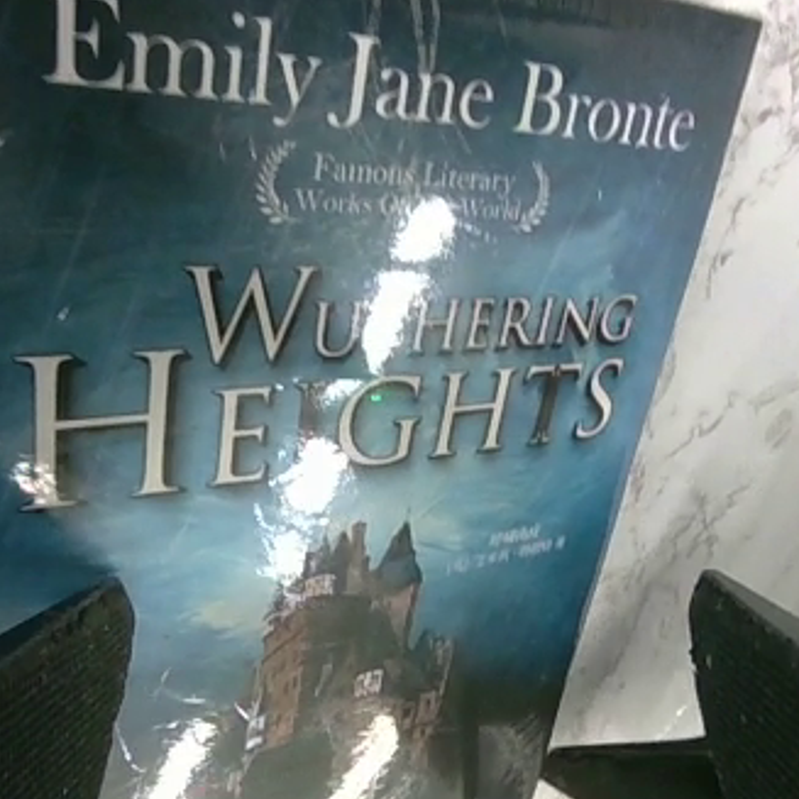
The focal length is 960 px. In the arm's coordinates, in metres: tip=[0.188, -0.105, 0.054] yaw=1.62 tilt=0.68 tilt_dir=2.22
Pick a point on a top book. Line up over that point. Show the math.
Top book: pixel (284, 223)
Going straight down, the gripper lands at: (321, 523)
Error right in the image ≈ -0.004 m
Error up in the image ≈ 0.053 m
Image right, in the arm's axes = (cos(yaw), sin(yaw)) = (cos(1.62), sin(1.62)) = (-0.049, 0.999)
Image up, in the arm's axes = (-sin(yaw), cos(yaw)) = (-0.999, -0.049)
Move = error right × image right + error up × image up = -0.004 × (-0.049, 0.999) + 0.053 × (-0.999, -0.049) = (-0.053, -0.007) m
Target = tip + move = (0.188, -0.105) + (-0.053, -0.007) = (0.135, -0.112) m
Length of the move = √((-0.053)² + (-0.007)²) = 0.053 m
Lined up already (within 0.02 m)? 0.053 ≥ 0.02, so no
